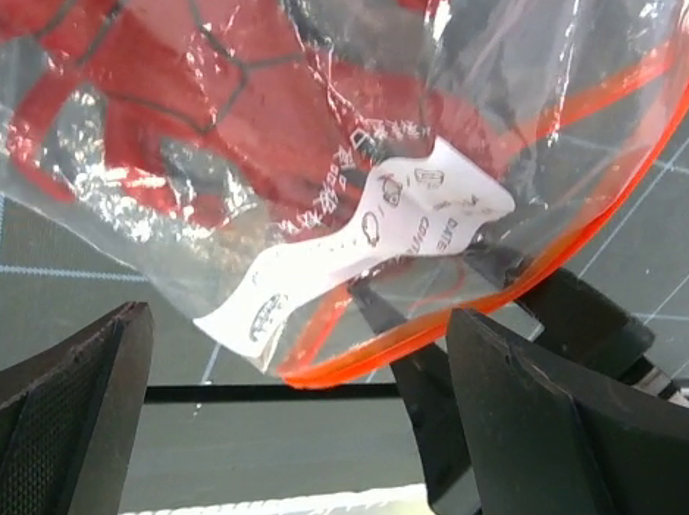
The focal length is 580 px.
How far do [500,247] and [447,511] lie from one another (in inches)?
3.67

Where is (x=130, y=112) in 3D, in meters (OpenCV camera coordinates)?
(-0.070, -0.047, 0.183)

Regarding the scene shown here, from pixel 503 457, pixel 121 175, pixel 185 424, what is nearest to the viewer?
pixel 503 457

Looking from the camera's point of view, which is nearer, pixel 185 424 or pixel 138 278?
pixel 138 278

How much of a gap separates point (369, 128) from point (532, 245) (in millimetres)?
75

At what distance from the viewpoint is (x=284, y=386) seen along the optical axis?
1.093ft

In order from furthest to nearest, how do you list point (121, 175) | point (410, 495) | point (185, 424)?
point (410, 495)
point (185, 424)
point (121, 175)

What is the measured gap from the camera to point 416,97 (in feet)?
0.66

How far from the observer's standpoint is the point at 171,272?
0.22m

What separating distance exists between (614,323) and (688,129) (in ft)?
0.61

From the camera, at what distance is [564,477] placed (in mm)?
87

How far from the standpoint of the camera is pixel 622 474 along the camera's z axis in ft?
0.24

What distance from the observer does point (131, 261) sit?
0.23 m

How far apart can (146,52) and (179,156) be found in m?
0.04

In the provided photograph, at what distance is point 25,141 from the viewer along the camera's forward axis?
179mm

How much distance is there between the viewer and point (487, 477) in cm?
12.3

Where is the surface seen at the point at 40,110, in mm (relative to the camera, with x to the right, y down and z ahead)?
(-97, -47, 176)

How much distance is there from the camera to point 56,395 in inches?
3.59

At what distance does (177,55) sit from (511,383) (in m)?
0.14

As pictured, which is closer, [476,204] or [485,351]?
[485,351]

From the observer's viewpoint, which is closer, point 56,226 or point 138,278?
point 56,226

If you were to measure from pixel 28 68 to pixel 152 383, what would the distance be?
0.17 meters

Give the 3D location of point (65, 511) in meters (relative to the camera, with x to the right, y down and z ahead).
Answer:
(-0.046, 0.042, 0.093)
